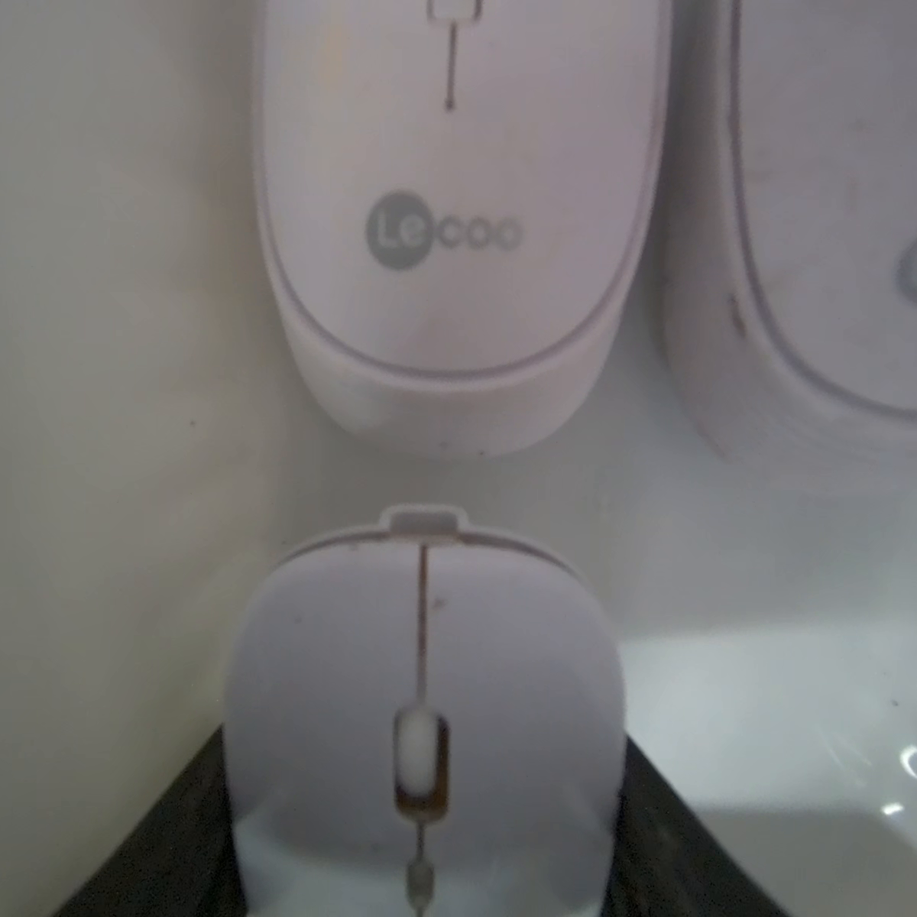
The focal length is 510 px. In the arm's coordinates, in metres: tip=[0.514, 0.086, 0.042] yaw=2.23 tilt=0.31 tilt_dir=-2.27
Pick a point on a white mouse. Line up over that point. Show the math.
White mouse: at (422, 675)
Spot straight below the gripper: (425, 743)
Gap right in the picture ≈ 0.001 m
Gap up in the picture ≈ 0.028 m
Picture right, in the arm's axes = (cos(yaw), sin(yaw)) = (cos(2.23), sin(2.23)) = (-0.612, 0.790)
Picture up, in the arm's axes = (-sin(yaw), cos(yaw)) = (-0.790, -0.612)
Move = gap right × picture right + gap up × picture up = 0.001 × (-0.612, 0.790) + 0.028 × (-0.790, -0.612) = (-0.023, -0.016) m
Goal = tip + move = (0.514, 0.086) + (-0.023, -0.016) = (0.491, 0.070) m
Length of the move = √((-0.023)² + (-0.016)²) = 0.028 m
Lined up before the move (within 0.02 m)? 0.028 ≥ 0.02, so no
